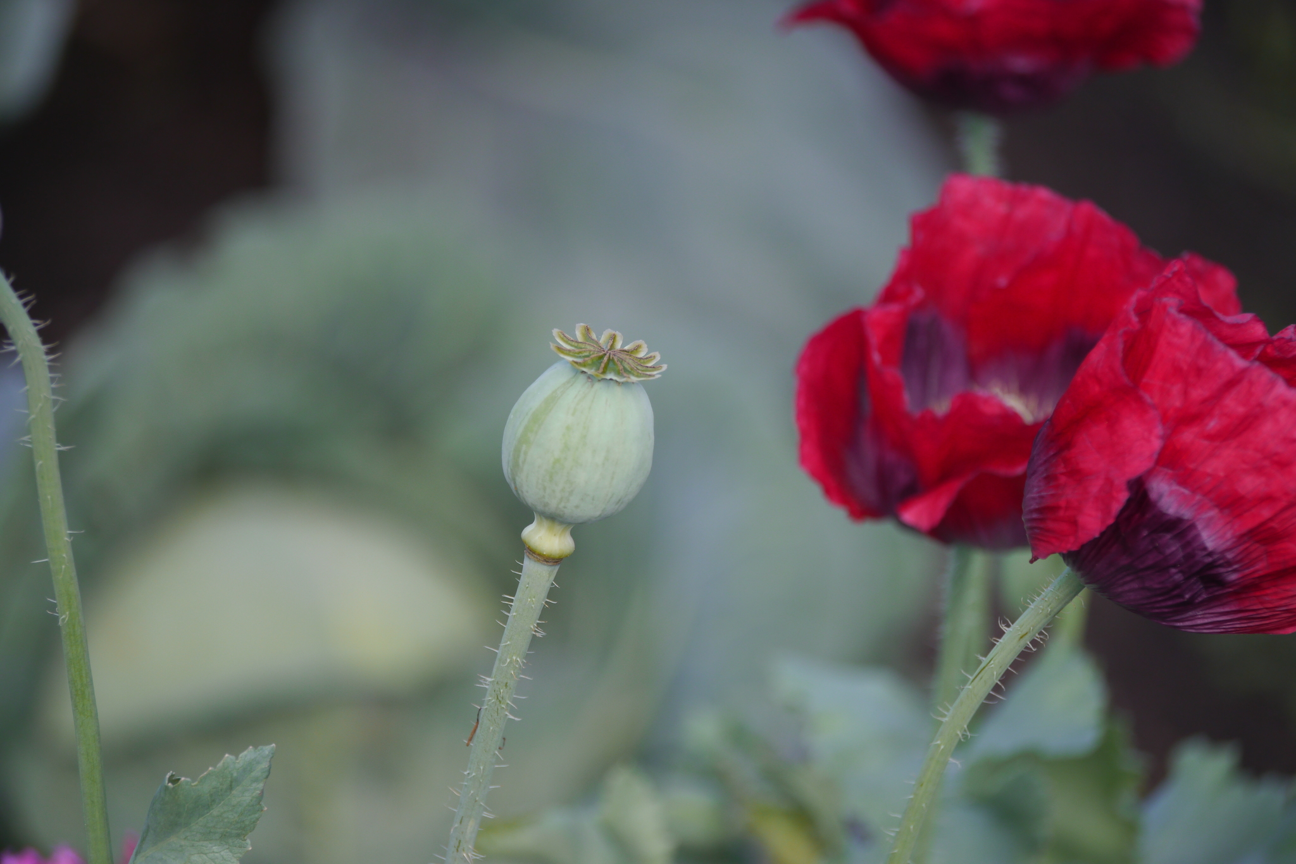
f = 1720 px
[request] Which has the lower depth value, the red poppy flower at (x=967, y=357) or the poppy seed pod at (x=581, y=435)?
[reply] poppy seed pod
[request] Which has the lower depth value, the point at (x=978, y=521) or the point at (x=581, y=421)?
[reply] point at (x=581, y=421)
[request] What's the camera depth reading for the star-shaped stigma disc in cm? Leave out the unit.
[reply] 28.8
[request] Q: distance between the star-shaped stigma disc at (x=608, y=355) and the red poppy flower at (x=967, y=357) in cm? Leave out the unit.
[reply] 14.1
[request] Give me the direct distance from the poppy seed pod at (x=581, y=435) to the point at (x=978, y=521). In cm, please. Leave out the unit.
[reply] 11.1
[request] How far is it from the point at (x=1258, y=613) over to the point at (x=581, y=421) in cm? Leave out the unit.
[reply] 13.1
